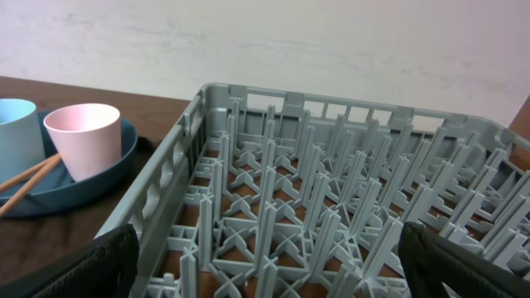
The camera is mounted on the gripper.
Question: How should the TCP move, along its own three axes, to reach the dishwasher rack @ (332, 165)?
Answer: right by 11.1 centimetres, down by 13.7 centimetres, forward by 31.4 centimetres

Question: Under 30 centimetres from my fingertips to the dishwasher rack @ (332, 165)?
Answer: no

